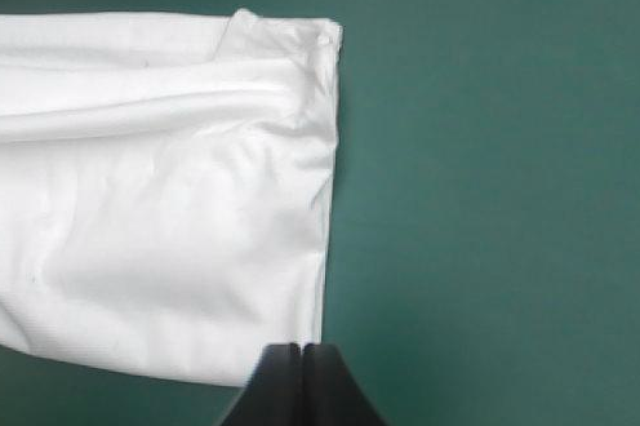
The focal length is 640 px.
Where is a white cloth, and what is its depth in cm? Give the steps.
Position in the image: (106, 181)
Edges: (110, 13), (110, 368)
Size in pixels = 368 - 13 = 355 px
True size: about 20.4 cm
Depth = focal length * true size / size in pixels = 640 * 20.4 / 355 = 36.8 cm
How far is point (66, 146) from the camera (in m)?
0.36
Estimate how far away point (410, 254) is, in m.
0.33
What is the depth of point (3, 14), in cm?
39.1
